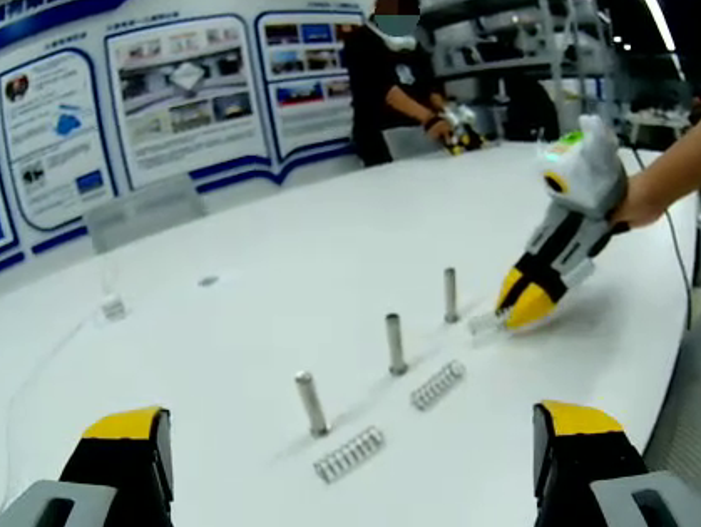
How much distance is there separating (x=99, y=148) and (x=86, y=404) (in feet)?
6.61

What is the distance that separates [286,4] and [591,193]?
104.54 inches

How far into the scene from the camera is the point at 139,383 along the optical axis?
1.075 ft

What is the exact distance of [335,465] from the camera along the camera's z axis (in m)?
0.22

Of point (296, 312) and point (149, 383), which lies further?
point (296, 312)

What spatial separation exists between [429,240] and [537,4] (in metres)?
2.70

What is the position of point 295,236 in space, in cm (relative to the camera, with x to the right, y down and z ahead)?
(-11.2, -5.4, 71.5)

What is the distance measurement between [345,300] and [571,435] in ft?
1.23

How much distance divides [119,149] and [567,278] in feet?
7.48

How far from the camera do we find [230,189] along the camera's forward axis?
2.24 metres

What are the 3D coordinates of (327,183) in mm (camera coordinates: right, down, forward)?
(-83, -284, 1234)

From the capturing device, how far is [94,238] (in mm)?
915

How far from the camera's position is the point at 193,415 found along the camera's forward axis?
28.1cm

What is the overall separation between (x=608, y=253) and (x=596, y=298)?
0.14m

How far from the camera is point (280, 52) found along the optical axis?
7.039 feet

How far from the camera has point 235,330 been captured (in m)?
0.41

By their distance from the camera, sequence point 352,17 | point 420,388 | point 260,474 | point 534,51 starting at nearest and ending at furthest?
point 260,474 → point 420,388 → point 534,51 → point 352,17

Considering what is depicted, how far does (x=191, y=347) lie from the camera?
39.0cm

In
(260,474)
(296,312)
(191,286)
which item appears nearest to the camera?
(260,474)

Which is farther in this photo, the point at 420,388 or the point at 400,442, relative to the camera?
the point at 420,388

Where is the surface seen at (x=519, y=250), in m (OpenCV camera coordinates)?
(0.250, -0.017, 0.483)

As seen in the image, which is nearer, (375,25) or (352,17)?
(375,25)

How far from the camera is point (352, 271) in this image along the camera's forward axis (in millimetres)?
517
